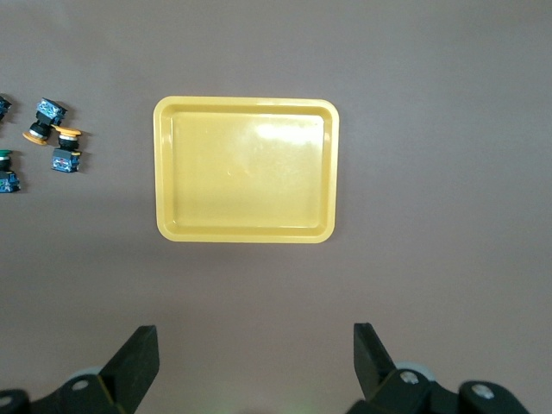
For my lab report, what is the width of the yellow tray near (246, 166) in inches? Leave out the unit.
13.0
